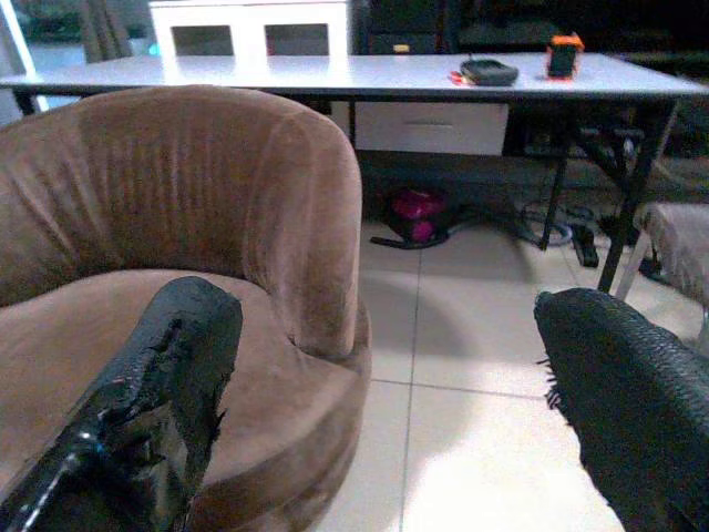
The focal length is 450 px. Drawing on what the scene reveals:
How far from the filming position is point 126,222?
928 mm

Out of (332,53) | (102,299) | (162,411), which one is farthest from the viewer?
(332,53)

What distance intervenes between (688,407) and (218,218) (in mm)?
893

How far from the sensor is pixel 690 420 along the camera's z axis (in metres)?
0.061

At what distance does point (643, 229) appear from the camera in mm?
1101

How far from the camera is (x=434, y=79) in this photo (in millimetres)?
1008

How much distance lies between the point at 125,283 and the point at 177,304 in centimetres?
93.3

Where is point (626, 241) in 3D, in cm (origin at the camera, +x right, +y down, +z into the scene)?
(69.3, -5.6, 114.8)

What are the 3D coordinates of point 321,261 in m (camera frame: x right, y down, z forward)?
(-0.049, -0.002, 0.645)

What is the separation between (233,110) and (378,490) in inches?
32.16

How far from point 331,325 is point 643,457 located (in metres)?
0.609

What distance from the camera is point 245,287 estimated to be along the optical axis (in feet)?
2.956

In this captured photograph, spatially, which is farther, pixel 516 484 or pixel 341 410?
pixel 516 484

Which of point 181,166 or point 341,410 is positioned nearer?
point 341,410

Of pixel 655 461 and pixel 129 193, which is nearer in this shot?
pixel 655 461

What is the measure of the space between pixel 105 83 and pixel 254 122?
0.486m

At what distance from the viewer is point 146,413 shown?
6.0cm

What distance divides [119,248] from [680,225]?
3.950 ft

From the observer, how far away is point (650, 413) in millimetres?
67

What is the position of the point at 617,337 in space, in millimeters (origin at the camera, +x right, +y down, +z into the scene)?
(44, 13, 76)

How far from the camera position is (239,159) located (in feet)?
2.802

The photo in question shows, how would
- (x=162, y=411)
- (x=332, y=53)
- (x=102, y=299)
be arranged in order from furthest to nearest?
(x=332, y=53) → (x=102, y=299) → (x=162, y=411)

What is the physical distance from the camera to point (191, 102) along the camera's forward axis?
2.968 feet
